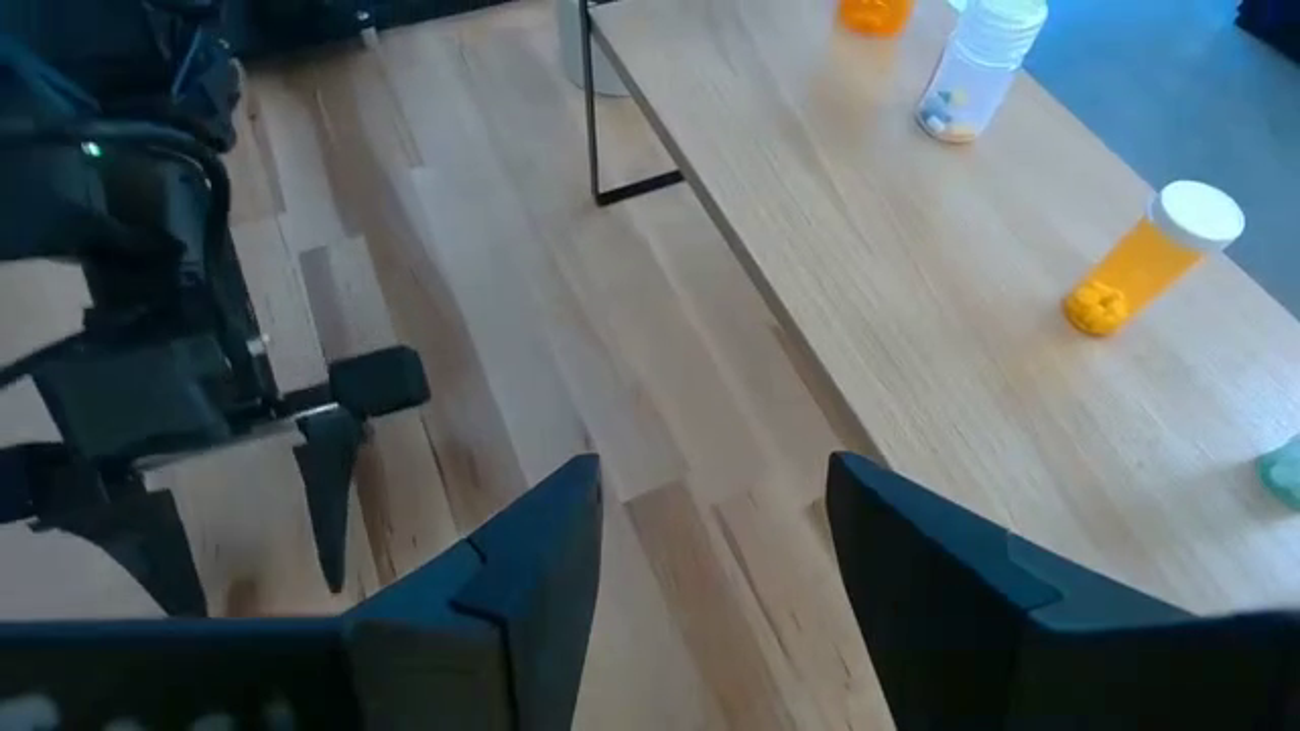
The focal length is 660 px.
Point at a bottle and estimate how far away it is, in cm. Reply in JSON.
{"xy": [990, 41], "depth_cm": 27.8}
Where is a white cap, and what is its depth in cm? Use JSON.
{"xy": [1193, 212], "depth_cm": 21.3}
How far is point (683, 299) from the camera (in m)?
0.439
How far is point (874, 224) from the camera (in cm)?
28.6
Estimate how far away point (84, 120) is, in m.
0.208
